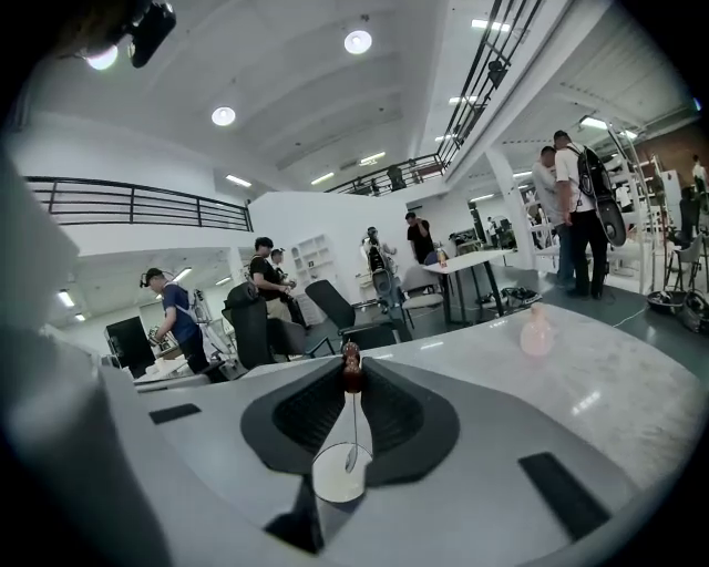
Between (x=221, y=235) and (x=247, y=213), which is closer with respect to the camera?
(x=221, y=235)

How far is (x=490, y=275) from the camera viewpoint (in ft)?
4.197

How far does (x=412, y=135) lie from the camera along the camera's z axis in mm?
4998

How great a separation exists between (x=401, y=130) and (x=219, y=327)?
8079 millimetres

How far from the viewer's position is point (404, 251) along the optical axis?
11.070 ft

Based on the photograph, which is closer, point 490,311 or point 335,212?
point 490,311

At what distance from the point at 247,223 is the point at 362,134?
202.18 inches

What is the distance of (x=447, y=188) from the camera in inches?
163.01

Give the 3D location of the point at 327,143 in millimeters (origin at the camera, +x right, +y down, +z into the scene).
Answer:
(-1062, -5117, 5202)

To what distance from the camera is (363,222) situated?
11.269 ft

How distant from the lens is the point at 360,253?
352.6 cm

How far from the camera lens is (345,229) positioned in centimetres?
351.0

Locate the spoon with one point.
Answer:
(351, 457)

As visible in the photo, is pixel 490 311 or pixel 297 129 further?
pixel 297 129

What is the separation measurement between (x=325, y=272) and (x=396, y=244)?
167.7 cm

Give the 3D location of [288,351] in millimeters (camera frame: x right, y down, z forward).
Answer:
(-542, 581, 1237)

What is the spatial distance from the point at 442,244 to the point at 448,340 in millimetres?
5586

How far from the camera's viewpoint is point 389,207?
10.933ft
